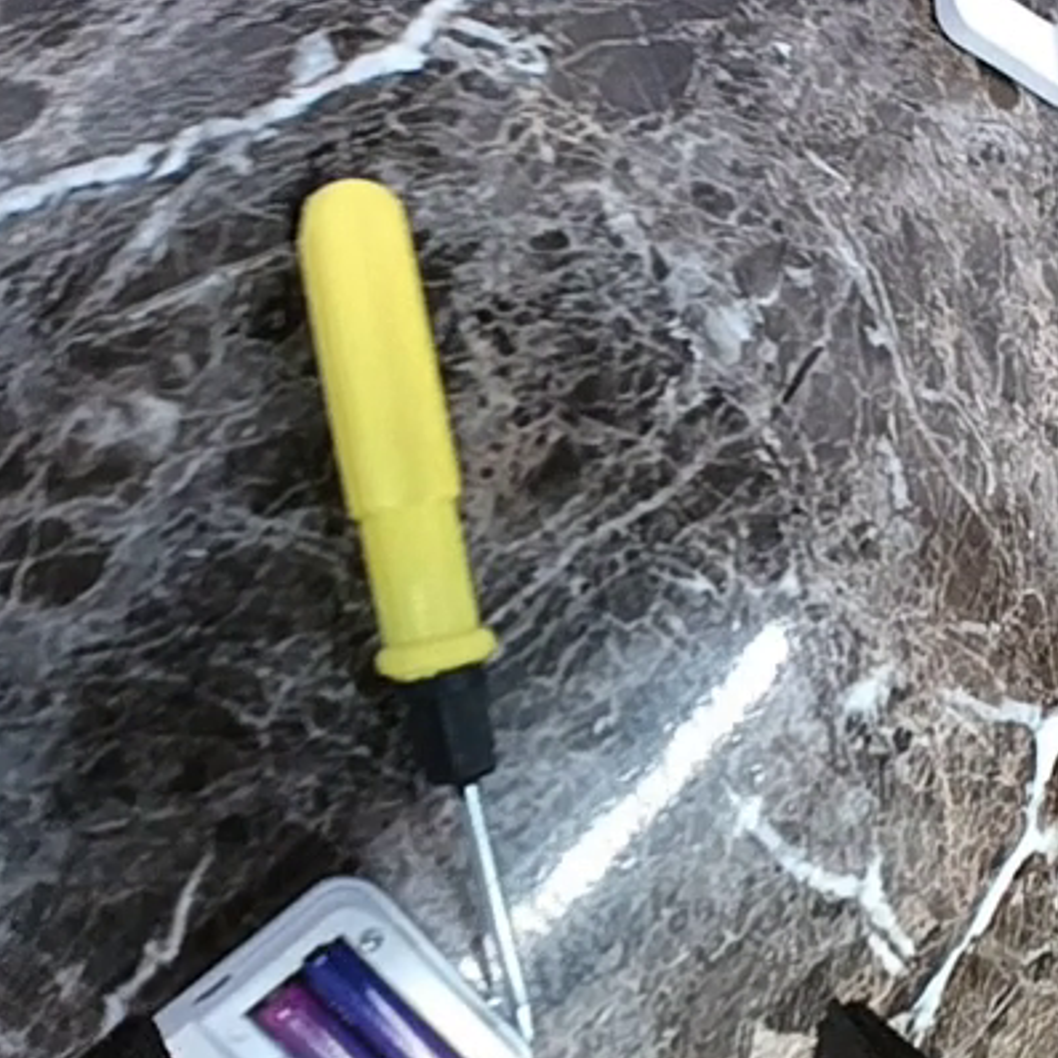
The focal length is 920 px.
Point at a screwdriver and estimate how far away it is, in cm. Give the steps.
Position in the image: (382, 390)
Endpoints: (375, 620), (475, 601)
Size in the image = √((475 - 375)² + (620 - 601)²) = 102 px
True size ≈ 1.6 cm
Distance from the camera = focal length × true size / size in the image = 920 × 1.6 / 102 = 14.4 cm
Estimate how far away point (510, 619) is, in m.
0.159
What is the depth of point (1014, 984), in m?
0.193
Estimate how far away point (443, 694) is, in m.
0.139
